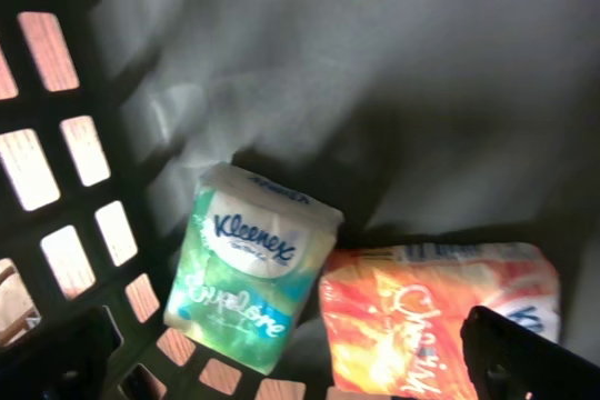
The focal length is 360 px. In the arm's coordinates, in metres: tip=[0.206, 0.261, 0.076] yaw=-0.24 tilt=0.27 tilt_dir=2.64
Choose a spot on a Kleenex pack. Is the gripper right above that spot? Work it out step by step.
Kleenex pack: pixel (261, 229)
Where the gripper would land: (306, 259)
Offset right in the image ≈ -0.016 m
Offset up in the image ≈ 0.011 m
Image right, in the arm's axes = (cos(yaw), sin(yaw)) = (cos(-0.24), sin(-0.24)) = (0.971, -0.238)
Image up, in the arm's axes = (-sin(yaw), cos(yaw)) = (0.238, 0.971)
Move = offset right * image right + offset up * image up = -0.016 * (0.971, -0.238) + 0.011 * (0.238, 0.971) = (-0.013, 0.014) m
Goal = tip + move = (0.206, 0.261) + (-0.013, 0.014) = (0.193, 0.275) m
Distance to move = sqrt((-0.013)^2 + 0.014^2) = 0.019 m
Lined up (within 0.02 m)? 0.019 < 0.02, so yes
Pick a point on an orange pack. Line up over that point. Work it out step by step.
Orange pack: pixel (402, 292)
Where the gripper would land: (306, 259)
Offset right in the image ≈ 0.034 m
Offset up in the image ≈ -0.007 m
Image right, in the arm's axes = (cos(yaw), sin(yaw)) = (cos(-0.24), sin(-0.24)) = (0.971, -0.238)
Image up, in the arm's axes = (-sin(yaw), cos(yaw)) = (0.238, 0.971)
Move = offset right * image right + offset up * image up = 0.034 * (0.971, -0.238) + (-0.007) * (0.238, 0.971) = (0.031, -0.015) m
Goal = tip + move = (0.206, 0.261) + (0.031, -0.015) = (0.237, 0.246) m
Distance to move = sqrt(0.031^2 + (-0.015)^2) = 0.034 m
Lined up already (within 0.02 m)? 0.034 >= 0.02, so no
